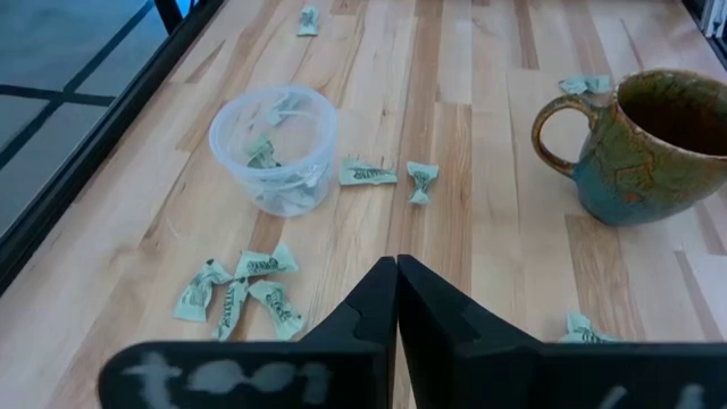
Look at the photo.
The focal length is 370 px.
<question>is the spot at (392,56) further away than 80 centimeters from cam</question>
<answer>no</answer>
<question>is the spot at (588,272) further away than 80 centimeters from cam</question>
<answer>no</answer>
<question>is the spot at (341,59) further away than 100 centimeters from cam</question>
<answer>no</answer>
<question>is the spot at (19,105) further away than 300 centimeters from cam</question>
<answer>no</answer>
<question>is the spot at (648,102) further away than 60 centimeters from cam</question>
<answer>no</answer>
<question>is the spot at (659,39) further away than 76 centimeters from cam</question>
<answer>no</answer>
